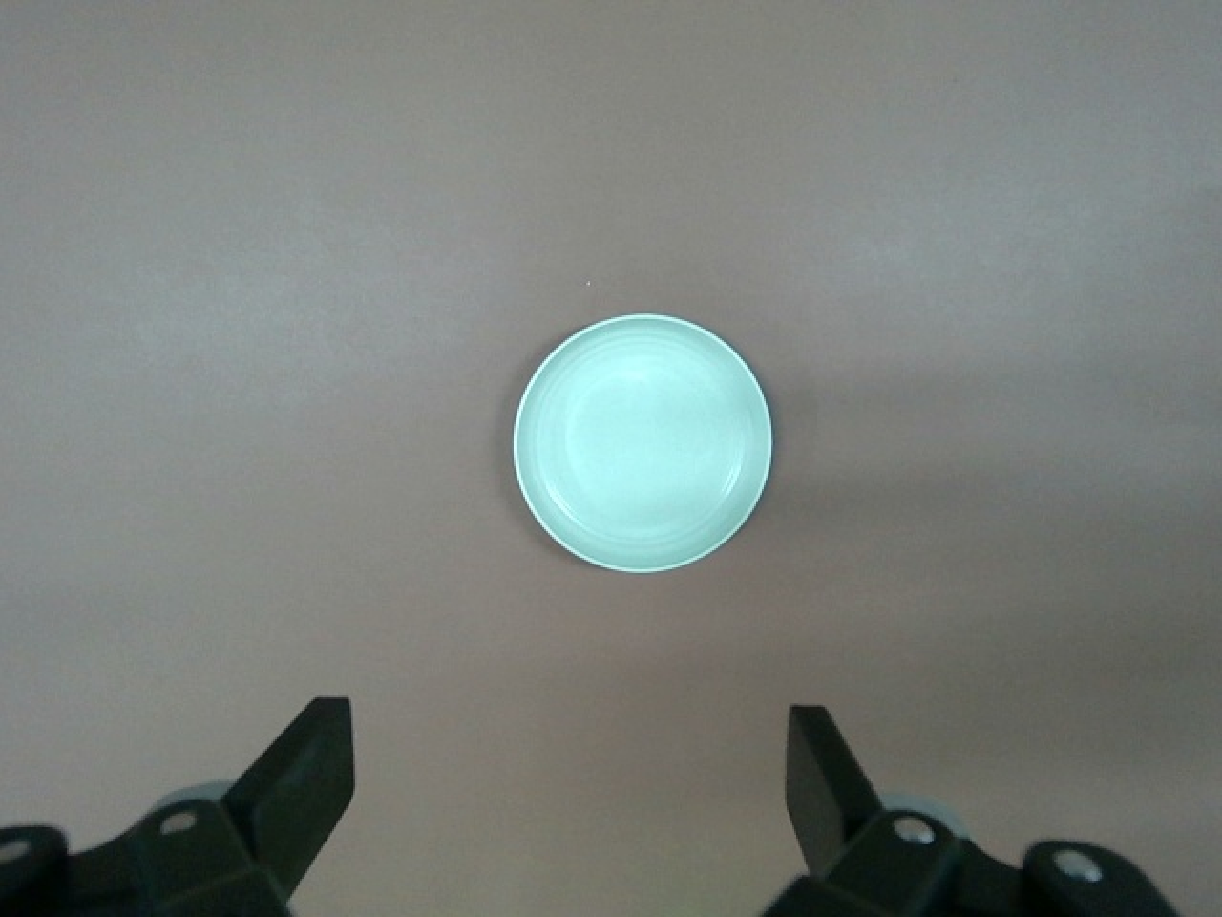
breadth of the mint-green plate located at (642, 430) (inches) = 7.2
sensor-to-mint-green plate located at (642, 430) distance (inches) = 21.4
